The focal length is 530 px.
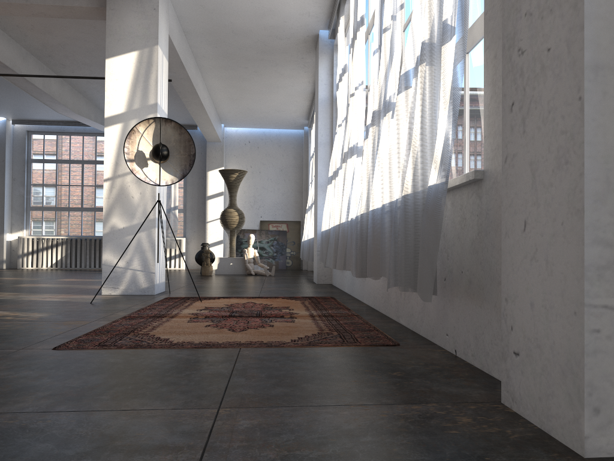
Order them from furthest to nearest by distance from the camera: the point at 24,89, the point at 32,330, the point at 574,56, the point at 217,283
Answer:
the point at 24,89 > the point at 217,283 > the point at 32,330 > the point at 574,56

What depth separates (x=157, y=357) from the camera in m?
2.51

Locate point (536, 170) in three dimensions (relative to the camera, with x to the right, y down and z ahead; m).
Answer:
(0.61, -0.21, 1.57)

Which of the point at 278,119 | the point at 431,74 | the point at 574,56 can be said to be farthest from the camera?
the point at 278,119

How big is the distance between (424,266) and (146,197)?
4.54 meters

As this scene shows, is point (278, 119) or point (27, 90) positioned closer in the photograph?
point (27, 90)

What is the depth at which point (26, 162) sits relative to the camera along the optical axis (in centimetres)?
1443

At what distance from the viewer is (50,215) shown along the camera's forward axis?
47.4 ft

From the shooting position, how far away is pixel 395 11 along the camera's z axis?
12.7 ft

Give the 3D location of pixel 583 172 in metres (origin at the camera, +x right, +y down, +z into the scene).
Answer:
(0.64, -0.17, 1.33)

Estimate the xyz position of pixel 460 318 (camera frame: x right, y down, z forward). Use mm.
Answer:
(631, 367, 2554)

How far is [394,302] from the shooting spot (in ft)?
13.0

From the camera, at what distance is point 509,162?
1747 millimetres

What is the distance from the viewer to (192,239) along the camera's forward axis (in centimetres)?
1487

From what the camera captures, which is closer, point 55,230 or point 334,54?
point 334,54

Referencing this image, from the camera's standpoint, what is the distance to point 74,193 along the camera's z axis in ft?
47.7

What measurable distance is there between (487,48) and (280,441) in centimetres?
179

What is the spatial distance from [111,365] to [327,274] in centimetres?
613

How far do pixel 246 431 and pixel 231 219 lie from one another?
10.4 meters

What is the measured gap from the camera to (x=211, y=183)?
14582 millimetres

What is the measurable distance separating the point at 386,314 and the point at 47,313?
107 inches

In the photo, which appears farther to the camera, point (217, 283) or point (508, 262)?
point (217, 283)

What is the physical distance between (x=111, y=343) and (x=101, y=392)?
1.04 meters
